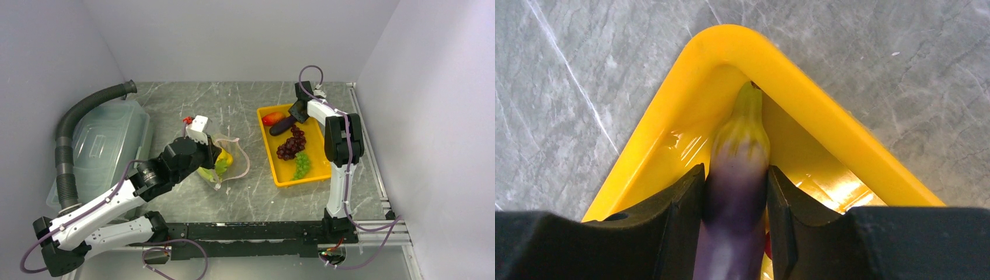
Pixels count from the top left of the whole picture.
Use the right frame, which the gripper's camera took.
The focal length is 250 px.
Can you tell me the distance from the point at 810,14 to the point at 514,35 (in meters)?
0.21

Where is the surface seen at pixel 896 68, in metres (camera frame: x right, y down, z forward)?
(0.072, -0.034, 0.121)

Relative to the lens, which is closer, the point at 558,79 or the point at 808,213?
the point at 808,213

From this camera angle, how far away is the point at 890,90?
0.408 ft

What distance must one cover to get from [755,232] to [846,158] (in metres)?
0.07

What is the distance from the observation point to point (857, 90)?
0.13 metres

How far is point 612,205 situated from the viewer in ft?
0.37

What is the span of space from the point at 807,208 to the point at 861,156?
24 millimetres

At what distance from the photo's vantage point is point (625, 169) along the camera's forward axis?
0.351 ft

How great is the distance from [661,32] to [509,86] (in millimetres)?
150

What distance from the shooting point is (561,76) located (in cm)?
18.2

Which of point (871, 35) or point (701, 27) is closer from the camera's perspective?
point (871, 35)

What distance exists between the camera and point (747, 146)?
0.12 metres

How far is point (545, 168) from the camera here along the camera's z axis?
21.8 cm

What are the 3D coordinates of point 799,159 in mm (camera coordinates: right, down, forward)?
(30, 12, 144)

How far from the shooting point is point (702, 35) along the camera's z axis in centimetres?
8.1

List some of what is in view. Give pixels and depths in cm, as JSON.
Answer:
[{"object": "purple eggplant", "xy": [740, 158], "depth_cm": 12.3}]

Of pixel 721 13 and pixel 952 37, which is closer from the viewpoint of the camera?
pixel 952 37
